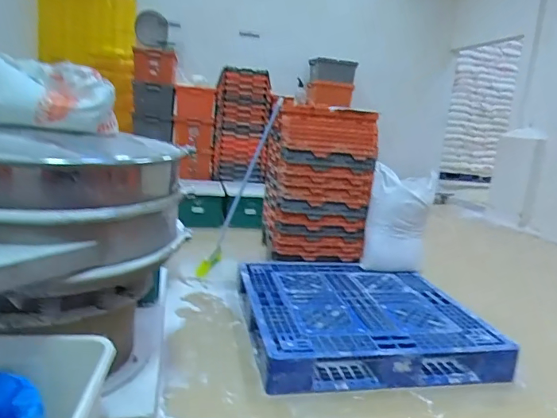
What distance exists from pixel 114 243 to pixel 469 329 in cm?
182.2

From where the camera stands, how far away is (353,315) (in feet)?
7.408

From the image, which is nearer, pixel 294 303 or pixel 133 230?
pixel 133 230

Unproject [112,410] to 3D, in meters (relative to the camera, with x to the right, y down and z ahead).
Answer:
(-0.468, 0.570, 1.286)

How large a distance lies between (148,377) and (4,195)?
68.9 centimetres

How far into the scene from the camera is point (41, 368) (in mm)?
1167

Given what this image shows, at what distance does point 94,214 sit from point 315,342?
45.42 inches

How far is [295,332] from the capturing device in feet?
6.623

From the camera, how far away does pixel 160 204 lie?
126.9 cm

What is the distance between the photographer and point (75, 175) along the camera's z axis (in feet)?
3.498

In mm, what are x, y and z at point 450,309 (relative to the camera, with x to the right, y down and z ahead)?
(954, 559, 2470)

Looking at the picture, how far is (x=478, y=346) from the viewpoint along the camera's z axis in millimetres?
2019

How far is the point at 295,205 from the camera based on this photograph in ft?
9.721

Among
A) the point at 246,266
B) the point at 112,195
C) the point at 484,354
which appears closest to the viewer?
the point at 112,195

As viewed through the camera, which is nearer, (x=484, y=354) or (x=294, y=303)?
(x=484, y=354)

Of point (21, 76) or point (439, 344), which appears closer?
point (21, 76)

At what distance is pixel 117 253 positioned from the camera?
1186 millimetres

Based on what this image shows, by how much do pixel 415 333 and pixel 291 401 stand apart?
0.723m

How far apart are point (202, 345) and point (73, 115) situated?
1315mm

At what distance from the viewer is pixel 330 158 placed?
2.922 m

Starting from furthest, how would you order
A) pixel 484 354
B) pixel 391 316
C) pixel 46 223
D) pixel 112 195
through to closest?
1. pixel 391 316
2. pixel 484 354
3. pixel 112 195
4. pixel 46 223

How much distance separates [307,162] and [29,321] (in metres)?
1.967

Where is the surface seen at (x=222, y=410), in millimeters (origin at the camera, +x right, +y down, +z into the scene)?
(-205, 747, 1674)
